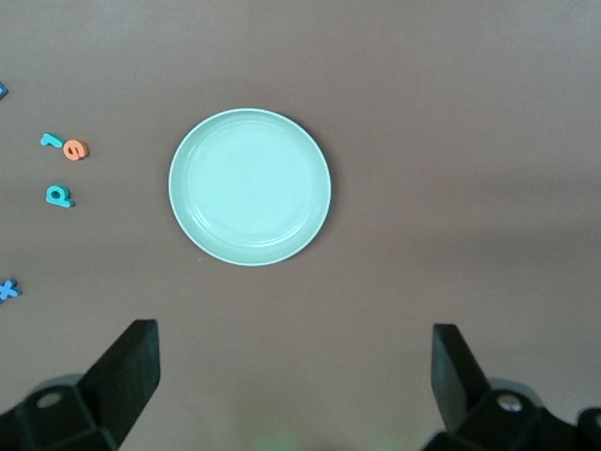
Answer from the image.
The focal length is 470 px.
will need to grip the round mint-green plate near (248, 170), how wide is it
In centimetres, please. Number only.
19.8
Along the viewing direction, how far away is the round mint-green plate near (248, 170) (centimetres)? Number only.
58.6
